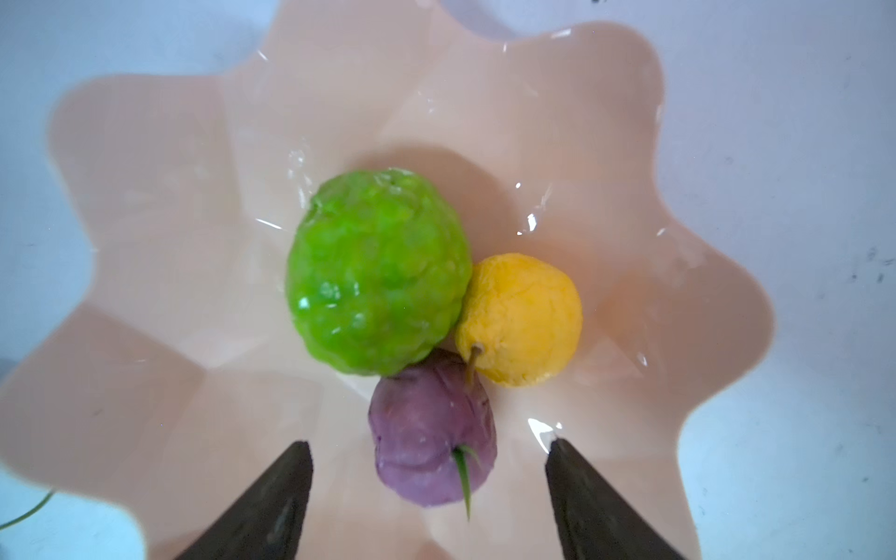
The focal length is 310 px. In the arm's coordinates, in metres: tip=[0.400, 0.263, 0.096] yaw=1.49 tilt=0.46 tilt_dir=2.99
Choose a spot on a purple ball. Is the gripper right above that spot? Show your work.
Purple ball: at (424, 416)
Going straight down, the gripper lands at: (425, 423)
Offset right in the image ~ 0.000 m
Offset up in the image ~ 0.001 m
Image right, in the arm's axes = (cos(yaw), sin(yaw)) = (cos(1.49), sin(1.49)) = (0.081, 0.997)
Image up, in the arm's axes = (-sin(yaw), cos(yaw)) = (-0.997, 0.081)
Move = offset right * image right + offset up * image up = 0.000 * (0.081, 0.997) + 0.001 * (-0.997, 0.081) = (-0.001, 0.000) m
New position = tip + move = (0.400, 0.263) + (-0.001, 0.000) = (0.399, 0.263) m
Length of the move = sqrt((-0.001)**2 + 0.000**2) = 0.001 m
Lined up (within 0.02 m)? 0.001 < 0.02, so yes
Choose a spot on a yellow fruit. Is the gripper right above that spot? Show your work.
Yellow fruit: at (521, 313)
Going straight down, the gripper lands at: (425, 423)
Offset right in the image ~ 0.032 m
Offset up in the image ~ 0.039 m
Image right, in the arm's axes = (cos(yaw), sin(yaw)) = (cos(1.49), sin(1.49)) = (0.081, 0.997)
Image up, in the arm's axes = (-sin(yaw), cos(yaw)) = (-0.997, 0.081)
Move = offset right * image right + offset up * image up = 0.032 * (0.081, 0.997) + 0.039 * (-0.997, 0.081) = (-0.036, 0.035) m
New position = tip + move = (0.400, 0.263) + (-0.036, 0.035) = (0.364, 0.298) m
Length of the move = sqrt((-0.036)**2 + 0.035**2) = 0.050 m
Lined up (within 0.02 m)? 0.050 >= 0.02, so no
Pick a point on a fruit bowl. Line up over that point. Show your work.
Fruit bowl: at (172, 386)
Going straight down, the gripper lands at: (425, 423)
Offset right in the image ~ -0.107 m
Offset up in the image ~ 0.006 m
Image right, in the arm's axes = (cos(yaw), sin(yaw)) = (cos(1.49), sin(1.49)) = (0.081, 0.997)
Image up, in the arm's axes = (-sin(yaw), cos(yaw)) = (-0.997, 0.081)
Move = offset right * image right + offset up * image up = -0.107 * (0.081, 0.997) + 0.006 * (-0.997, 0.081) = (-0.015, -0.106) m
New position = tip + move = (0.400, 0.263) + (-0.015, -0.106) = (0.385, 0.157) m
Length of the move = sqrt((-0.015)**2 + (-0.106)**2) = 0.107 m
Lined up before moving (within 0.02 m)? 0.107 >= 0.02, so no
